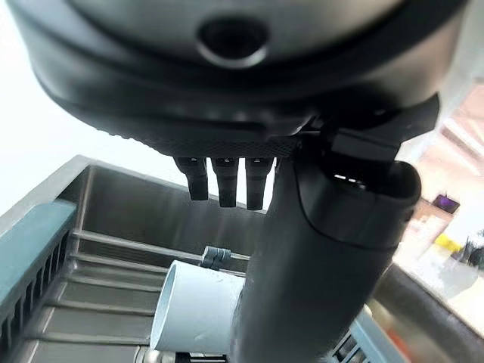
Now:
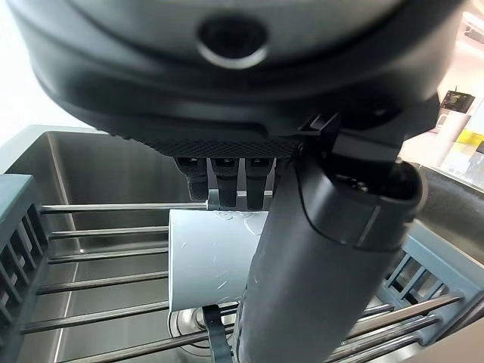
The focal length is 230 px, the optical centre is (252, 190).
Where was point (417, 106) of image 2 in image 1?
on the gripper
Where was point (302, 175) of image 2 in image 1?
on the gripper
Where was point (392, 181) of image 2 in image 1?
on the gripper
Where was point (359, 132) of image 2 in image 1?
on the gripper
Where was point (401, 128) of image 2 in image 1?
on the gripper
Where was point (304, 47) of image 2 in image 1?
on the gripper
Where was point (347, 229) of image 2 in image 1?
on the gripper
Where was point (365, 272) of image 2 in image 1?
on the gripper
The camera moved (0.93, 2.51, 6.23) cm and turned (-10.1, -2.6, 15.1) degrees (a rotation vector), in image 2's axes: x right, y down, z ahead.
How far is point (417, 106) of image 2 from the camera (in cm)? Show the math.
Match in image 1: it moves with the camera, so can't triangulate
Depth by eye ≈ 6.2 cm
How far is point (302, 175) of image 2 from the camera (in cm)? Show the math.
Match in image 1: it moves with the camera, so can't triangulate
Depth by eye ≈ 7.7 cm
